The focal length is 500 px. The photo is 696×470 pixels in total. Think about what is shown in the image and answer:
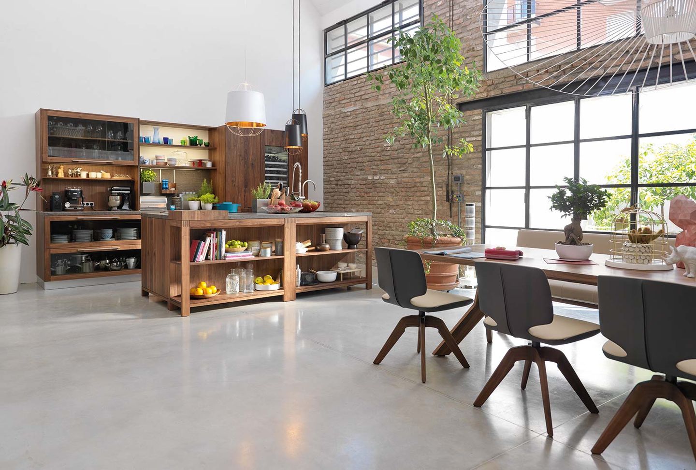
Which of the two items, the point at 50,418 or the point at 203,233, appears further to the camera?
the point at 203,233

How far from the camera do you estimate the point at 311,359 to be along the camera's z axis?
3539 mm

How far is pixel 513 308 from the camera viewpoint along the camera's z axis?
2551mm

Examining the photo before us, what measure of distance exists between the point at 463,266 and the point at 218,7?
5812 millimetres

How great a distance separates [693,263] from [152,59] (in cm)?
751

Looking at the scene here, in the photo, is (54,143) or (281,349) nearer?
(281,349)

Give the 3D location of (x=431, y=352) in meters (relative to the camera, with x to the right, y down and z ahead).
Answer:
(0.62, 0.87, 3.72)

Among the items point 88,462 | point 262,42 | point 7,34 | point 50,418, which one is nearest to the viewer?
point 88,462

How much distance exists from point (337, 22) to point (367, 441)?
8.58 meters

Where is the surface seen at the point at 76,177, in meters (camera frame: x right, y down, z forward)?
(-3.64, -0.78, 6.74)

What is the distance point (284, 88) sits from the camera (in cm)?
916

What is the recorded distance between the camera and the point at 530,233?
193 inches

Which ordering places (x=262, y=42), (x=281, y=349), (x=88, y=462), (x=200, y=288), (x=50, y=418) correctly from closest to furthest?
(x=88, y=462), (x=50, y=418), (x=281, y=349), (x=200, y=288), (x=262, y=42)

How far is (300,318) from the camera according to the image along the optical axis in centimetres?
478

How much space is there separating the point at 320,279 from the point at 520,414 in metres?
3.61

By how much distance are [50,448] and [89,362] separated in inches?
51.1

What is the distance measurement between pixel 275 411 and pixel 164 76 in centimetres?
657

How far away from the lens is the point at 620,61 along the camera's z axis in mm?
5461

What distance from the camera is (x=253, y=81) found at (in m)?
8.75

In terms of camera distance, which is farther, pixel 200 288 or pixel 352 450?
pixel 200 288

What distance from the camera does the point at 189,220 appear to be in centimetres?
477

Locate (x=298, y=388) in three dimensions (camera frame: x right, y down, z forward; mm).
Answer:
(-293, 915, 2996)

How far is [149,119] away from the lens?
24.9 ft
